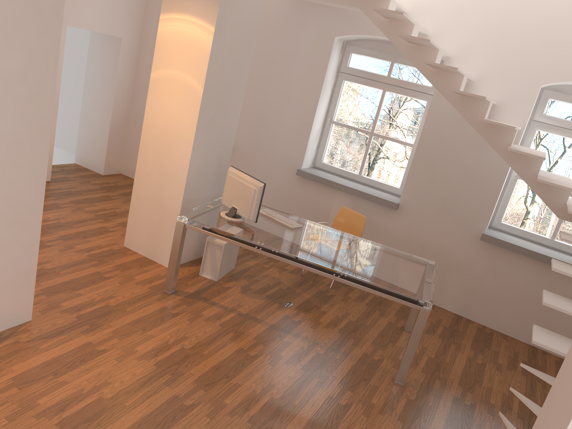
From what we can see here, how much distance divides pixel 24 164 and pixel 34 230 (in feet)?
1.63

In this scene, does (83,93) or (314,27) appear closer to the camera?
(314,27)

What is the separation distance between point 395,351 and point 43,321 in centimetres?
295

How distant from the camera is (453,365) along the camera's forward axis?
451 cm

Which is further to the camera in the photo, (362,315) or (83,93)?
(83,93)

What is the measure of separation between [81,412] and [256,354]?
1.40 meters

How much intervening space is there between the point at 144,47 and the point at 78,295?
4305mm

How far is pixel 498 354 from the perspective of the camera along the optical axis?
4.94 metres

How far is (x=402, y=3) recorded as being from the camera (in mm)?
5410

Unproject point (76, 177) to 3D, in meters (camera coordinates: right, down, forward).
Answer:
(-2.96, -0.52, 6.99)

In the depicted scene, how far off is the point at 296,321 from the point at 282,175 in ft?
7.73

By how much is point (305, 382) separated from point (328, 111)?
3.71 metres

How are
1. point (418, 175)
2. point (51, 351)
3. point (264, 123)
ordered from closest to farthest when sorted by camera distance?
1. point (51, 351)
2. point (418, 175)
3. point (264, 123)

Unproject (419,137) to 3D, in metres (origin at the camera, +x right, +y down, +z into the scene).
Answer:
(1.58, -0.92, 5.86)

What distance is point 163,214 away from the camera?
4.91 m

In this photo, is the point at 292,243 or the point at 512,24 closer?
the point at 292,243

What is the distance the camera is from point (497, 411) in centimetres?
397

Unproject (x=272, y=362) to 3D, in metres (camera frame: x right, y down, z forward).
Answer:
(-0.10, 1.16, 3.87)

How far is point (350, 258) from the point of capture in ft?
14.2

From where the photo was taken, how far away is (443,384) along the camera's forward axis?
4173 mm

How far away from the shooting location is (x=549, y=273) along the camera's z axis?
515 centimetres

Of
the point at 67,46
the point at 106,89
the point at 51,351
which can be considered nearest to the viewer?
the point at 51,351

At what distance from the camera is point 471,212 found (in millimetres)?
5411
